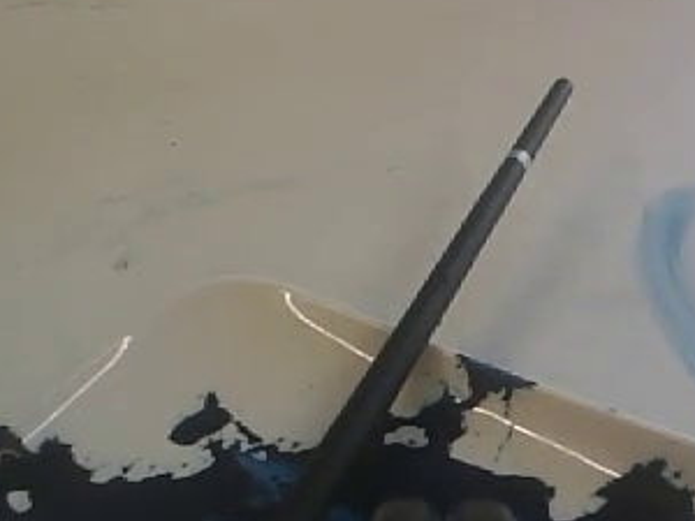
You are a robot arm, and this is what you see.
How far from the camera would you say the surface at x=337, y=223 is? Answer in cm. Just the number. 48
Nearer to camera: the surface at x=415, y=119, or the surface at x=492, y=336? surface at x=492, y=336
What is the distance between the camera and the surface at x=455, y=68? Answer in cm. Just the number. 59
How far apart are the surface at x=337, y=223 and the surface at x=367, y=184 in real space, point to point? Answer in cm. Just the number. 3
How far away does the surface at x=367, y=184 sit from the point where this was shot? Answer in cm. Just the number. 50
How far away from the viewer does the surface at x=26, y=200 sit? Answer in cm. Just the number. 51
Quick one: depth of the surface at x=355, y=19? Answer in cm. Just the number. 65
